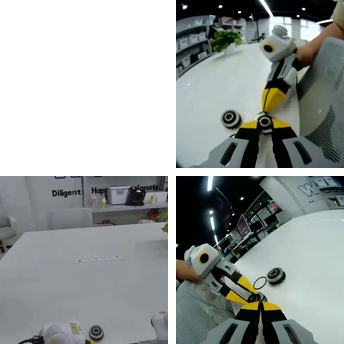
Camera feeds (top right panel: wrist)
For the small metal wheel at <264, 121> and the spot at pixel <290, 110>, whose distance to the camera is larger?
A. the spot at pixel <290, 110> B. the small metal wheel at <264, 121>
A
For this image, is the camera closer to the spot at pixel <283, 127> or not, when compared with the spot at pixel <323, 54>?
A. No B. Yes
B
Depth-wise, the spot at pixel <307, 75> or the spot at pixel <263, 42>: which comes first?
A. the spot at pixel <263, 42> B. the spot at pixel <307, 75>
A
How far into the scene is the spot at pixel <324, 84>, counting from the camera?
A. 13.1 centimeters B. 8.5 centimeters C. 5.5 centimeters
A
